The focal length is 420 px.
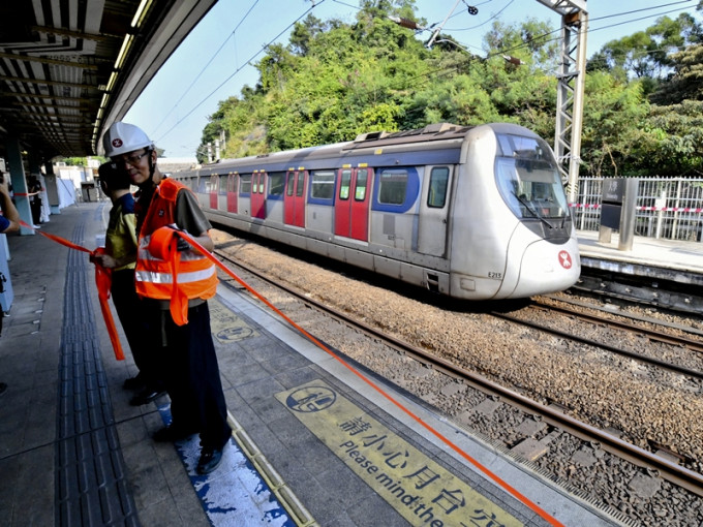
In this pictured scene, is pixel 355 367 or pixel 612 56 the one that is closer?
pixel 355 367

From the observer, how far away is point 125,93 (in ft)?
29.3

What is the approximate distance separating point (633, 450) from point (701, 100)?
2350 cm

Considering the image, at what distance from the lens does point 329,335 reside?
19.8 feet

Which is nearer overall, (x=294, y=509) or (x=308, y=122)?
(x=294, y=509)

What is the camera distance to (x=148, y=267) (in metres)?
2.65

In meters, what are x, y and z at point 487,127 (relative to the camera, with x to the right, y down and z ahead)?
(2.09, -2.09, 6.51)

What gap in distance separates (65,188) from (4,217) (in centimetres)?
3782

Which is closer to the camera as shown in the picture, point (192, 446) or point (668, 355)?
point (192, 446)

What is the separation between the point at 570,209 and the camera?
23.5 feet

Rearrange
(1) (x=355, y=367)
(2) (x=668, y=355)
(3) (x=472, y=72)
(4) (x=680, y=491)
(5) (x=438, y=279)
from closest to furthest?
(4) (x=680, y=491) → (1) (x=355, y=367) → (2) (x=668, y=355) → (5) (x=438, y=279) → (3) (x=472, y=72)

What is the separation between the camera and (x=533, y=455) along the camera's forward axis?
347cm

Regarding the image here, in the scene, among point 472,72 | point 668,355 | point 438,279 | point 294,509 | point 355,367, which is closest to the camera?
point 294,509

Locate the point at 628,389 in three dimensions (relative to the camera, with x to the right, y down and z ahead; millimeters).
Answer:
(2941, 1336, 4508)

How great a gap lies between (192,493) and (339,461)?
0.98m

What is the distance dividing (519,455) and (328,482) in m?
1.61

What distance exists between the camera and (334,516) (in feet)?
8.26

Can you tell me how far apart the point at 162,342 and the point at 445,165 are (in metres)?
5.36

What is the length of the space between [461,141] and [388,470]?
5199mm

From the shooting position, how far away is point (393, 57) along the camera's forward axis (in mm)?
40719

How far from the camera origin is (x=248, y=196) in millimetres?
14312

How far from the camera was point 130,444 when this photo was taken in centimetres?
314

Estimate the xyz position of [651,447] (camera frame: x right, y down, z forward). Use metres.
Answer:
(2.57, 1.58, 3.62)
